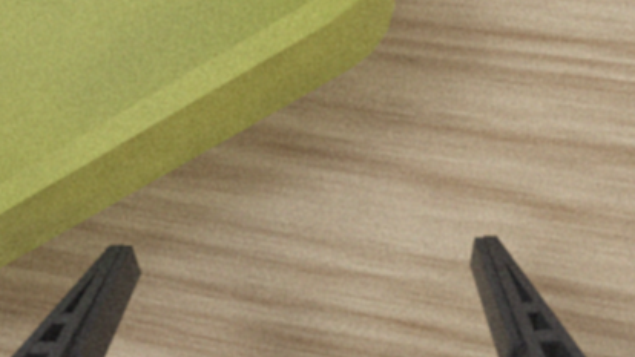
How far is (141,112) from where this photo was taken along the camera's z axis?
12.0 cm

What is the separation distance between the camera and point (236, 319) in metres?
0.16

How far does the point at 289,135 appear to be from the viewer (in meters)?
0.16

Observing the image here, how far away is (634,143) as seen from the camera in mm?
141

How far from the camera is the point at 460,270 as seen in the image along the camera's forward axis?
148mm

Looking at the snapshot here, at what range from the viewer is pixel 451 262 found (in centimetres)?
14.9

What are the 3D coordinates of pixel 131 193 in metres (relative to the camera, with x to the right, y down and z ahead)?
(-0.060, 0.005, 0.167)

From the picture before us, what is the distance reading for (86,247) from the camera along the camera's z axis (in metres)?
0.17

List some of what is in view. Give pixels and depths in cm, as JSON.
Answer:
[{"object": "tray", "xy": [72, 48], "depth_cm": 16.8}]

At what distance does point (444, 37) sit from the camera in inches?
5.93

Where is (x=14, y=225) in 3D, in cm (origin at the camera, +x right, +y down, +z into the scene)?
(-8.1, 1.3, 14.0)
